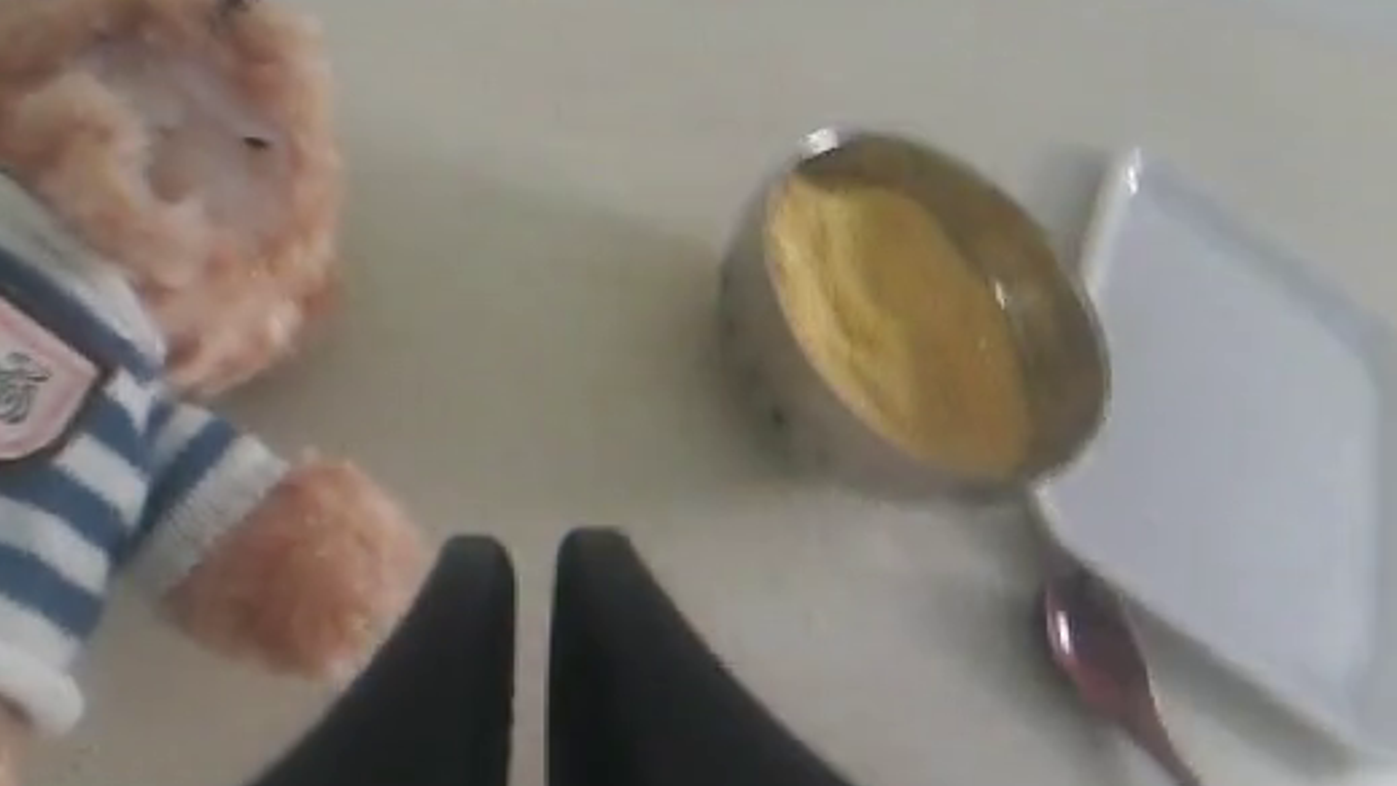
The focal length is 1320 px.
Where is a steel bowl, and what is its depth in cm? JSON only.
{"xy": [1048, 313], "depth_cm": 44.6}
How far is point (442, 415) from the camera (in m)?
0.399
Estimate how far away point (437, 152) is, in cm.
44.9
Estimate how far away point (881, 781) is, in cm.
39.6
